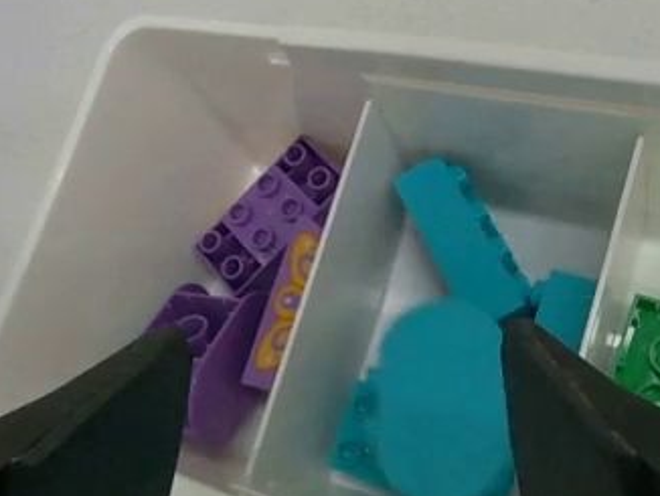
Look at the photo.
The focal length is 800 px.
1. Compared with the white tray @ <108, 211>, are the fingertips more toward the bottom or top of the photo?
Bottom.
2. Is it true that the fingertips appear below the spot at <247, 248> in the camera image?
Yes.
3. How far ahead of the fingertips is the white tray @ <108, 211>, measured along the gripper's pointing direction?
0.106 m.
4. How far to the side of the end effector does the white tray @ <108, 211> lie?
0.087 m left.
